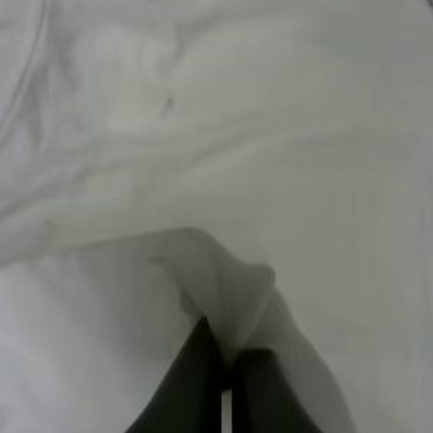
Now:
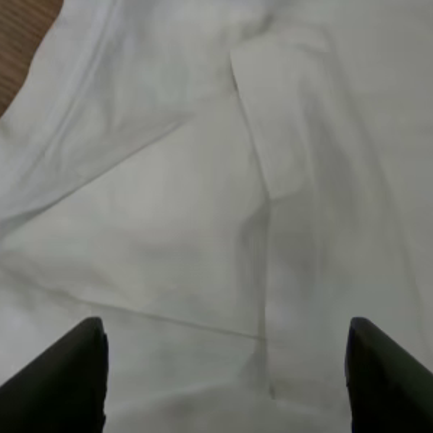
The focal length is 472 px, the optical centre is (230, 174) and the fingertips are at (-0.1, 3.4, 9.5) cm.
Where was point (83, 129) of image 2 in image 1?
[12, 149]
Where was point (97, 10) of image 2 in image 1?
[23, 43]
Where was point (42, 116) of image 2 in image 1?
out of view
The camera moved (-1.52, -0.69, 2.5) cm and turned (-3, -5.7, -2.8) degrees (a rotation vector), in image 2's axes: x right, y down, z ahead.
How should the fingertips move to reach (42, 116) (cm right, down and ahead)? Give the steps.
Match in image 1: out of view, so can't triangulate
Depth ≈ 18.2 cm
Right of the camera = (x - centre x) · depth / focal length = (42 - 230) · 18.2 / 472 = -7.2 cm
Down from the camera = (y - centre y) · depth / focal length = (116 - 174) · 18.2 / 472 = -2.2 cm
Offset = (right, down, depth) - fingertips = (-7.2, -2.2, 18.2) - (-0.1, 3.4, 9.5) = (-7.1, -5.6, 8.7) cm
Between the fingers? no
